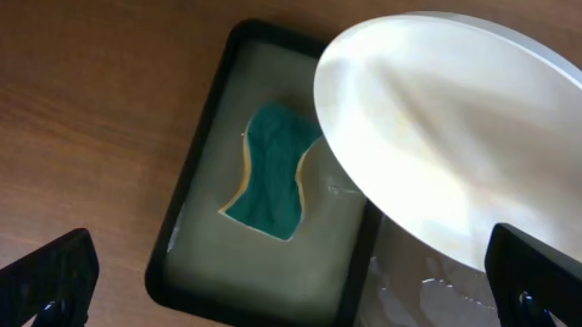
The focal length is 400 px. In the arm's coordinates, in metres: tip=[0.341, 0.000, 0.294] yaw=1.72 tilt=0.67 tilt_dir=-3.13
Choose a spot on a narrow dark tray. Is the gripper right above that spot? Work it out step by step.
Narrow dark tray: pixel (251, 29)
Where the gripper would land: (260, 205)
Offset right in the image: about -0.013 m
Offset up in the image: about 0.174 m
Image right, in the arm's axes = (cos(yaw), sin(yaw)) = (cos(1.72), sin(1.72)) = (-0.149, 0.989)
Image up, in the arm's axes = (-sin(yaw), cos(yaw)) = (-0.989, -0.149)
Move = offset right * image right + offset up * image up = -0.013 * (-0.149, 0.989) + 0.174 * (-0.989, -0.149) = (-0.170, -0.039) m
Goal = tip + move = (0.341, 0.000) + (-0.170, -0.039) = (0.171, -0.039) m
Distance to move = sqrt((-0.170)^2 + (-0.039)^2) = 0.174 m
Lined up (within 0.02 m)? 0.174 >= 0.02, so no
